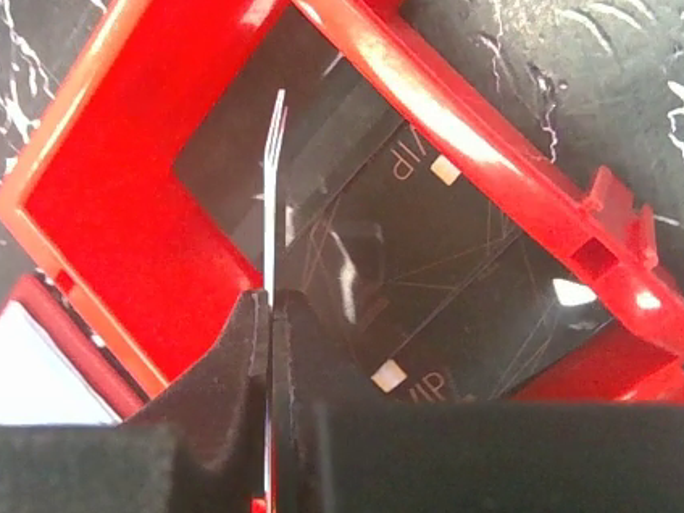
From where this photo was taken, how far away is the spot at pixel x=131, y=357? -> 19.6 cm
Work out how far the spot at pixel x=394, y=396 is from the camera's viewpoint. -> 24.6 cm
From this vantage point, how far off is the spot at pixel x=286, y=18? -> 22.3 cm
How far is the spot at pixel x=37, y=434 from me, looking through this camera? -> 3.3 cm
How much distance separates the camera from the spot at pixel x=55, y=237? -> 19.9 cm
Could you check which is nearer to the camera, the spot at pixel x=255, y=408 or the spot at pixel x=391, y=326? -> The spot at pixel x=255, y=408
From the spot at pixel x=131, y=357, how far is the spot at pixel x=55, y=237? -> 4.2 cm
